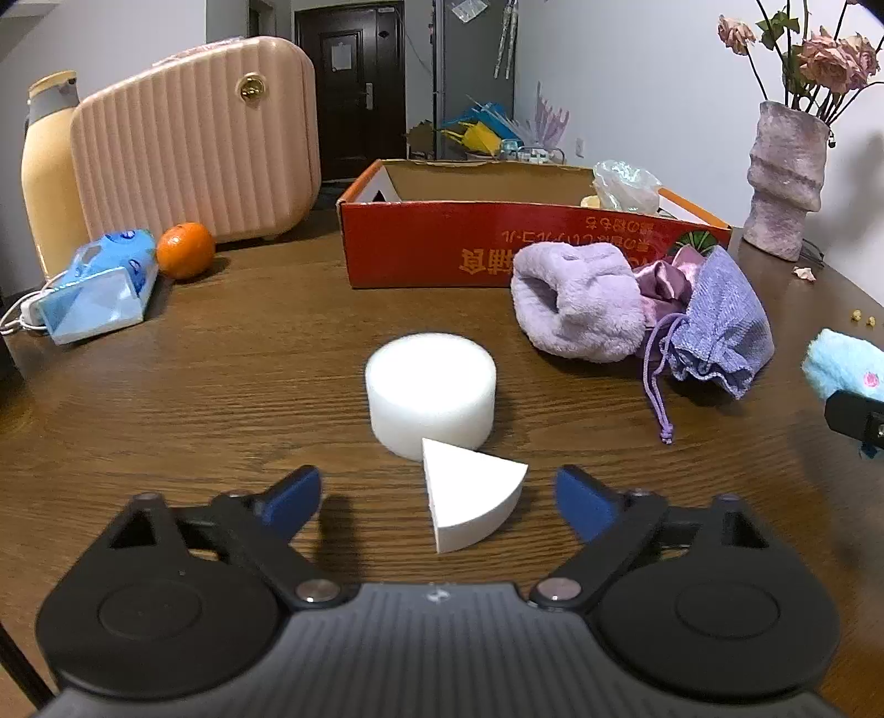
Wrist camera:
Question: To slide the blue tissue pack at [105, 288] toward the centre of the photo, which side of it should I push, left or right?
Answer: left

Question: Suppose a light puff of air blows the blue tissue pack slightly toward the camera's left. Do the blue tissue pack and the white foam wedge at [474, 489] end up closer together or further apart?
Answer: further apart

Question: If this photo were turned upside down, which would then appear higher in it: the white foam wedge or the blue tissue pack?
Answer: the white foam wedge

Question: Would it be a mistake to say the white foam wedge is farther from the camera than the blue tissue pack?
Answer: yes

